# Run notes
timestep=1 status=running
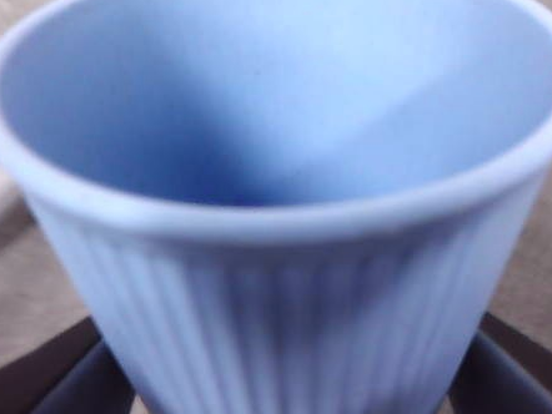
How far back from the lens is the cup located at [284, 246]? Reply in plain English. 5.1 centimeters or so.
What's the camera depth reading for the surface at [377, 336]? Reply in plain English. That's 6.5 centimeters.
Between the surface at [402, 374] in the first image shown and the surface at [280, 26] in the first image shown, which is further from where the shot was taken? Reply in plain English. The surface at [280, 26] in the first image shown, it's more distant.
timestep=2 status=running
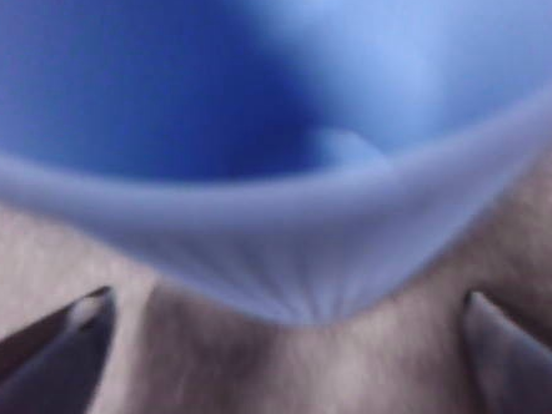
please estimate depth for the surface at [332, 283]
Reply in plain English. About 11.7 centimeters.
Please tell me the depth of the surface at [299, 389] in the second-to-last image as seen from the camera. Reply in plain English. Roughly 7.2 centimeters from the viewpoint.
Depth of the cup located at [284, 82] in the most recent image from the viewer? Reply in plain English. Looks like 13.1 centimeters.
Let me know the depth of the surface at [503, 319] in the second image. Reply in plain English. It's 10.9 centimeters away.
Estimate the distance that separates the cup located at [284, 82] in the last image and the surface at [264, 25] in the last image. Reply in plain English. About 1.6 centimeters.
